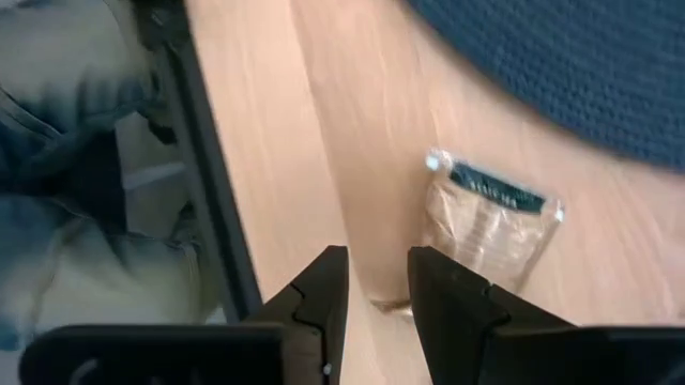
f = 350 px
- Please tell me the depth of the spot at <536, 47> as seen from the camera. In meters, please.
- 0.134m
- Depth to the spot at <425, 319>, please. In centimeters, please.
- 8.4cm
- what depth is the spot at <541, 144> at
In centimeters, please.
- 14.2cm
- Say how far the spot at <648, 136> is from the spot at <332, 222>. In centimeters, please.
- 13.1cm
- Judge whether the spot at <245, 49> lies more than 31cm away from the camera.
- no
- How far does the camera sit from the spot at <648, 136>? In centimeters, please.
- 13.3cm
